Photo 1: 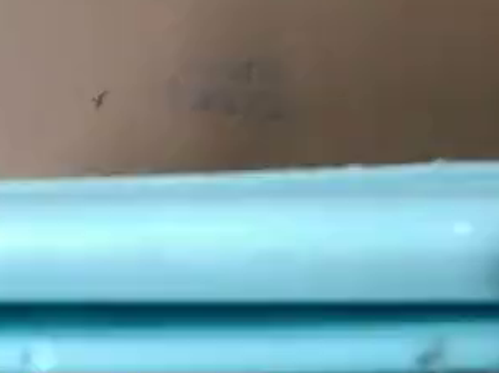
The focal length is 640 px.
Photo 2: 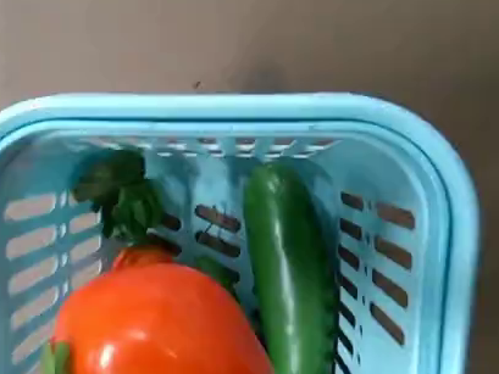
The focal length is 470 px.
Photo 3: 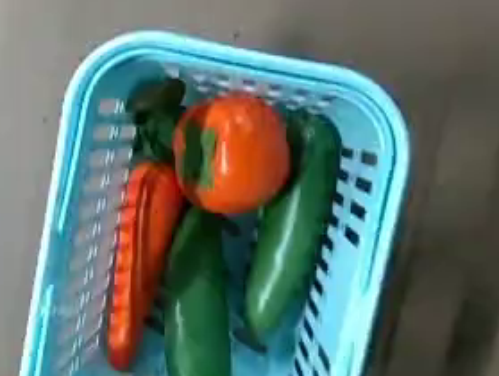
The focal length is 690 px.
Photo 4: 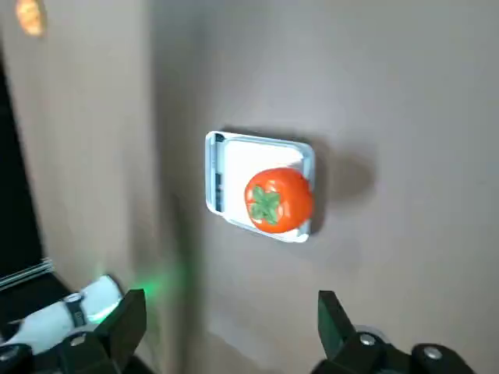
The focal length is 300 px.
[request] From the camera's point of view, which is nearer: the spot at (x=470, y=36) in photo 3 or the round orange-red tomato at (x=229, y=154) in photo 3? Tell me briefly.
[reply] Going with the round orange-red tomato at (x=229, y=154) in photo 3.
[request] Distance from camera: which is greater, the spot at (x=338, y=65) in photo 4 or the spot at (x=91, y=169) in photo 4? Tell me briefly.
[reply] I think the spot at (x=91, y=169) in photo 4.
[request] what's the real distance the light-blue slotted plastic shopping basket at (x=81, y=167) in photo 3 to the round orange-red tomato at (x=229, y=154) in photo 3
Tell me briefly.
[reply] That's roughly 10.2 centimetres.
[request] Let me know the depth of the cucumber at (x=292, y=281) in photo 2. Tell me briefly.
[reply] Its depth is about 28.3 centimetres.
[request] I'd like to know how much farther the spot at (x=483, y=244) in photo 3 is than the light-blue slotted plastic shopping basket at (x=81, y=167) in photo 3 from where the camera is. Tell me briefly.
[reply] 14.6 centimetres more distance.
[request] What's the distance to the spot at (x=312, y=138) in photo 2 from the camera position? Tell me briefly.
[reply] About 18.6 centimetres.
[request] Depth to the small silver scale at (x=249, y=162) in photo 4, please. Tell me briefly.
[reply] 44.1 centimetres.
